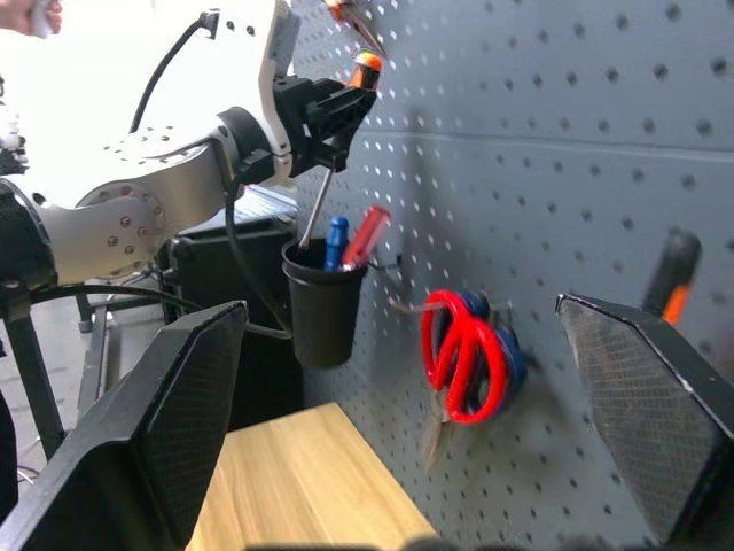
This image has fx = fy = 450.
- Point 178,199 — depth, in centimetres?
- 26.5 centimetres
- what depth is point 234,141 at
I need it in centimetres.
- 28.1 centimetres
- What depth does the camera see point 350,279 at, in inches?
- 16.6 inches
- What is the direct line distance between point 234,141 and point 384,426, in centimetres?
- 36.7 centimetres
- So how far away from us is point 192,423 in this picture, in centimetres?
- 7.5 centimetres
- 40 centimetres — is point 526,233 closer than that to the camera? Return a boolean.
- true
